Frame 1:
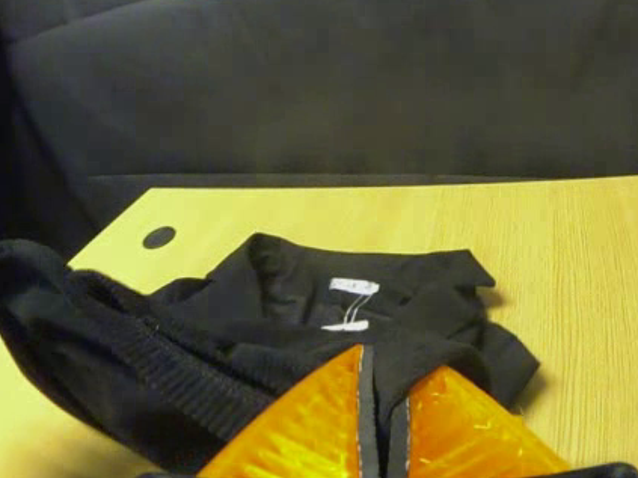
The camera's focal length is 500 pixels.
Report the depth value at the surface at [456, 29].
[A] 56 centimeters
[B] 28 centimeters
A
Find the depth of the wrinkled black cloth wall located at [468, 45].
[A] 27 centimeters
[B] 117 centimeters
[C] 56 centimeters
C
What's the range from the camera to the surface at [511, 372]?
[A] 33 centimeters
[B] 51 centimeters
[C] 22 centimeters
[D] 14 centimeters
A
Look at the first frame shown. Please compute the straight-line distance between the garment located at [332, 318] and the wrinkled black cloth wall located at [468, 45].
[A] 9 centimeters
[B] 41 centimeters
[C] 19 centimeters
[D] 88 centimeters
B
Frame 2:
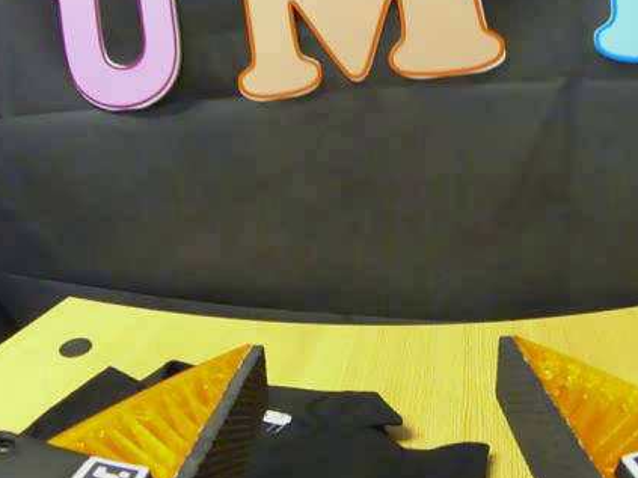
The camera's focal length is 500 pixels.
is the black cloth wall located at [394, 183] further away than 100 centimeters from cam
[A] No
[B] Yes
A
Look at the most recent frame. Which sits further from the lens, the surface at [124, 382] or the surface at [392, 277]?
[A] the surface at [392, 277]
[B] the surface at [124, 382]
A
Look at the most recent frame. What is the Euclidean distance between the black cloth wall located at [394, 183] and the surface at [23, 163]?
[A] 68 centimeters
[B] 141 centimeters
A
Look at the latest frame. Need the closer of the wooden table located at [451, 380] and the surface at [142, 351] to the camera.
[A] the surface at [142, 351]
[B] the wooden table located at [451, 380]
B
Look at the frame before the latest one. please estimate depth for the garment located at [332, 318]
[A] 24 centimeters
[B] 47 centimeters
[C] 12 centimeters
B
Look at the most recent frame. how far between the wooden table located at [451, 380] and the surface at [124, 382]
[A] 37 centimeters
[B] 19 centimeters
A
